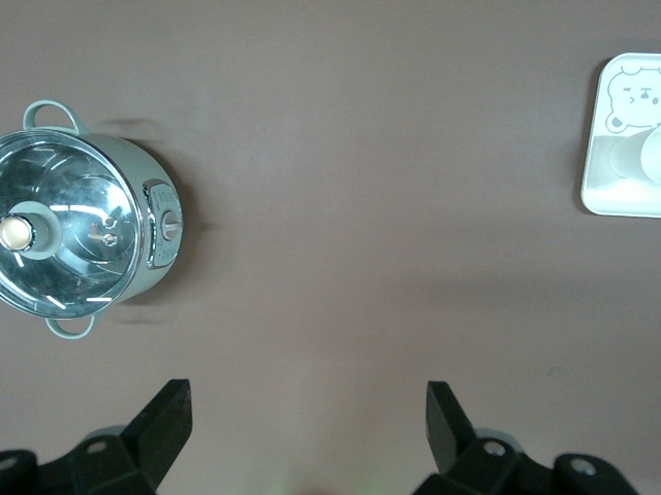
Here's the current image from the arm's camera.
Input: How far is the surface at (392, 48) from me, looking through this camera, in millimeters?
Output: 565 mm
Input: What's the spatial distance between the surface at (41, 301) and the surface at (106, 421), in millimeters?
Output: 281 mm
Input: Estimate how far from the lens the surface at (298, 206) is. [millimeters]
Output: 613 mm
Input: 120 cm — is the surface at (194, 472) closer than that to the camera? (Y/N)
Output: Y
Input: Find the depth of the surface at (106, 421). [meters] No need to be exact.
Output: 0.70 m
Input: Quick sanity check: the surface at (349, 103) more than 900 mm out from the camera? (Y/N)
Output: N
